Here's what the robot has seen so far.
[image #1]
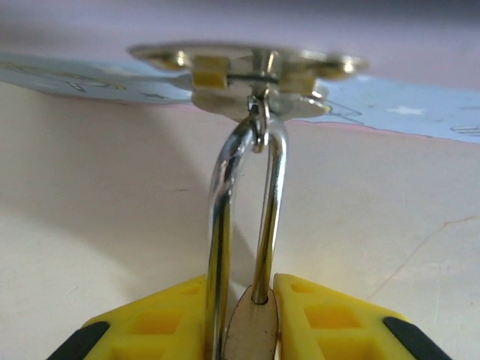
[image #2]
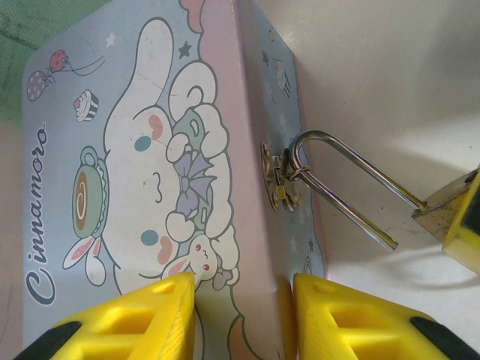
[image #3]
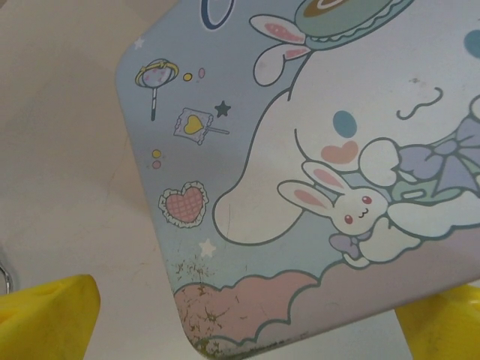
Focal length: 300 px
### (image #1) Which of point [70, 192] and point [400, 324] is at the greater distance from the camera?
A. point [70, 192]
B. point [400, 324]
A

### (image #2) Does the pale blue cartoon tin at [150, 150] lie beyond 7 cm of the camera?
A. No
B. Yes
B

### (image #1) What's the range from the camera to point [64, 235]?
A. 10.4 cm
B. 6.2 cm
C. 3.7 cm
A

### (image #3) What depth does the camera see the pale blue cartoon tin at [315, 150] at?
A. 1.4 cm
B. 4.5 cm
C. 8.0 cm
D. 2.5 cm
C

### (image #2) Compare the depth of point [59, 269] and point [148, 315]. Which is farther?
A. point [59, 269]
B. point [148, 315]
A

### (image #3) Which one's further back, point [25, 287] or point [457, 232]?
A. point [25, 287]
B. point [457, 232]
A

